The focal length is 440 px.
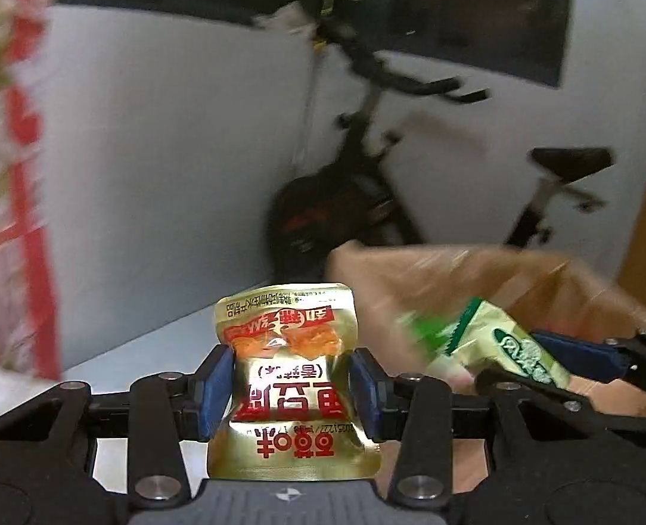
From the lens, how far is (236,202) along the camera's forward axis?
1520 mm

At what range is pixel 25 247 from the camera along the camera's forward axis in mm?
613

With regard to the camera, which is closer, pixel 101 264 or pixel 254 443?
pixel 254 443

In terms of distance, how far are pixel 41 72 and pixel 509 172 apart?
1.310 m

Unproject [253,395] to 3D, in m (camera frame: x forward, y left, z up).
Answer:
(0.137, 0.022, -0.043)

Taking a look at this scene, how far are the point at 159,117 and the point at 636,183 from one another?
1432 millimetres

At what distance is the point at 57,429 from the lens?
66 mm

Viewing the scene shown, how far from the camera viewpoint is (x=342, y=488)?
62 mm

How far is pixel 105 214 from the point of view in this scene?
1096mm

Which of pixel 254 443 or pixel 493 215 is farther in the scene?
pixel 493 215

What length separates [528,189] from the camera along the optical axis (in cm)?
131.8

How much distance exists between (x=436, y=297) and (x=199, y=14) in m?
1.235

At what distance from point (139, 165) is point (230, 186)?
0.387 m

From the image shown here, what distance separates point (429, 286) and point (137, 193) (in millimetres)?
979

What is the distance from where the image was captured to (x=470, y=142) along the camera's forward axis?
4.567ft

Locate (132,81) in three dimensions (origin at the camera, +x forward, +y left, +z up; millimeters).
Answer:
(1023, 492, 473)

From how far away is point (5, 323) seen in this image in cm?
56.7

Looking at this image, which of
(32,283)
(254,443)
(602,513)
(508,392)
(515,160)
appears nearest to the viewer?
(602,513)

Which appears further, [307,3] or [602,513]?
[307,3]

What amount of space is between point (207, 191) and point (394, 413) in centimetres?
137.5

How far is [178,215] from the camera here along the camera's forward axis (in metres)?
1.329

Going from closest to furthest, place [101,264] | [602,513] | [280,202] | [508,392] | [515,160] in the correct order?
[602,513]
[508,392]
[101,264]
[515,160]
[280,202]

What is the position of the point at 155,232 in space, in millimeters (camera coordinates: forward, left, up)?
(1274, 500, 88)
